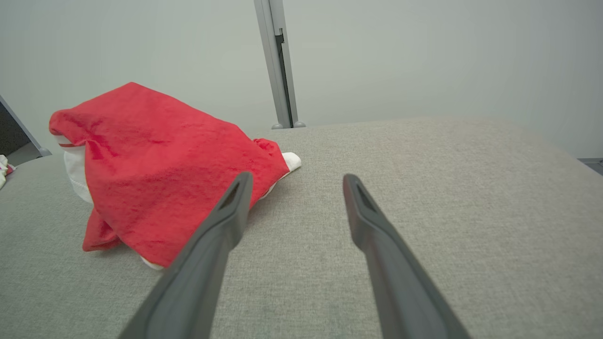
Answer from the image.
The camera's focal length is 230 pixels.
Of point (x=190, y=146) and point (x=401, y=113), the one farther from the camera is point (x=401, y=113).
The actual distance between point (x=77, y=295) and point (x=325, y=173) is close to twenty-seven centimetres.
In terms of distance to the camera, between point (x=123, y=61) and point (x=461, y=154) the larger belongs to point (x=123, y=61).
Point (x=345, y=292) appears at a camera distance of seventeen centimetres.
